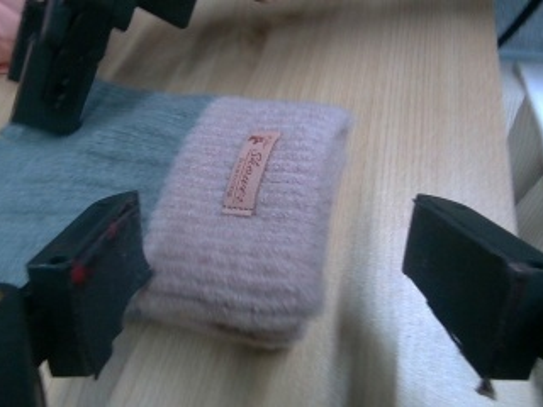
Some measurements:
From where the picture was taken, pixel [362, 375] is about 11.4 centimeters away.
In this image, the depth of pixel [297, 311] is roughly 10.8 centimeters.
Pixel [464, 341] is at a depth of 7.9 centimeters.
In camera coordinates, pixel [243, 373] has a depth of 11.5 centimeters.
